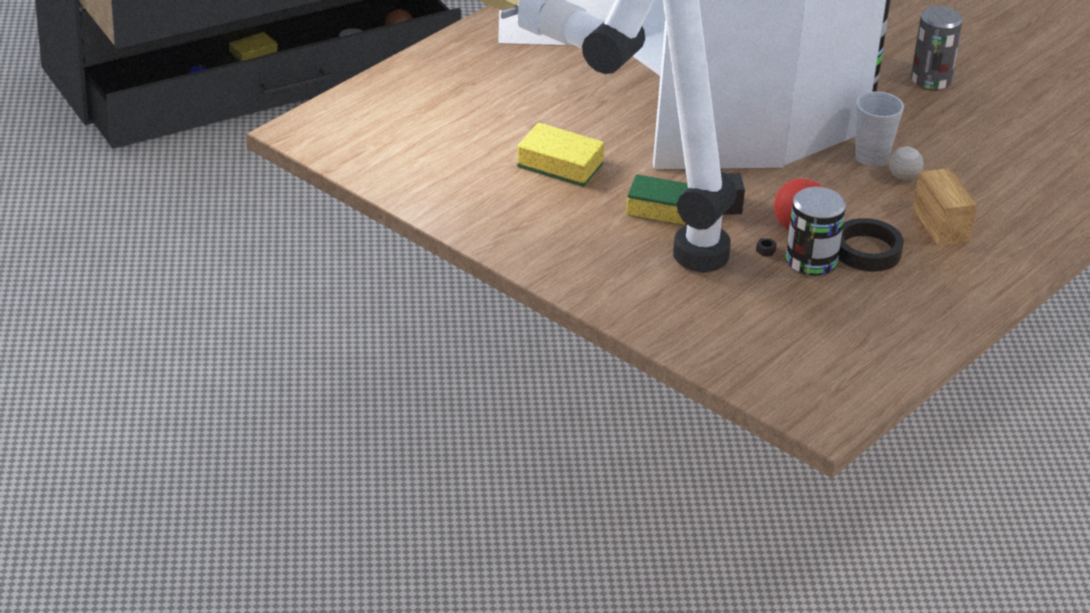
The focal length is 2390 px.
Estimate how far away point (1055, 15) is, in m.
4.023
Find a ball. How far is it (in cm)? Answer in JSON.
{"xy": [905, 163], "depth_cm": 356.9}
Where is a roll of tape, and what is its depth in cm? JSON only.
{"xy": [867, 258], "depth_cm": 340.0}
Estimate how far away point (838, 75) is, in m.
3.588
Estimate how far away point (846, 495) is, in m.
4.443
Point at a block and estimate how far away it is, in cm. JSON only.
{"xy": [944, 206], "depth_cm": 343.6}
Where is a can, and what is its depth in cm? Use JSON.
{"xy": [815, 231], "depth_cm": 334.5}
